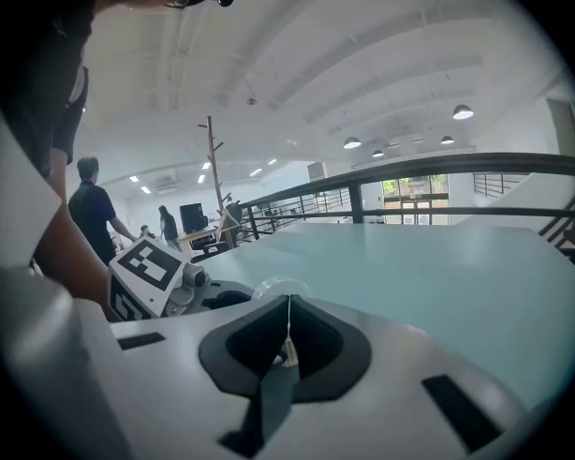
Query: Tell me how far into the scene the spot at pixel x=398, y=122 sits, measured from the camera. Roughly is fine.
Result: 3346 millimeters
Query: depth from camera for the spot at pixel x=311, y=234
Roughly is fine.
Result: 698 millimeters
Query: Estimate depth: the spot at pixel x=315, y=284. Roughly is fine.
Result: 310 millimeters
Query: For the spot at pixel x=275, y=174 and the spot at pixel x=253, y=123, which is farther from the camera?
Result: the spot at pixel x=275, y=174
Query: the depth at the spot at pixel x=169, y=259? Roughly is fine.
Result: 137 millimeters
Query: Distance of the spot at pixel x=346, y=176 from the lens? Roughly is fine.
Result: 754 millimeters
